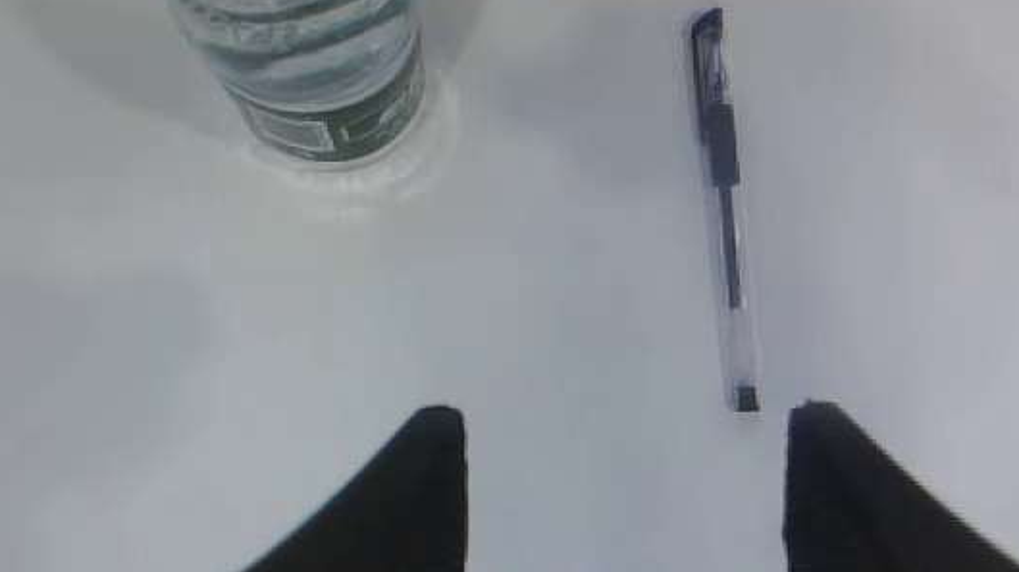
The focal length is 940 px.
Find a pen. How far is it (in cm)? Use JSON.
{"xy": [715, 114], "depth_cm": 35.2}
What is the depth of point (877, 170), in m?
0.365
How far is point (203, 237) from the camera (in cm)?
31.3
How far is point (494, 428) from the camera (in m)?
0.320
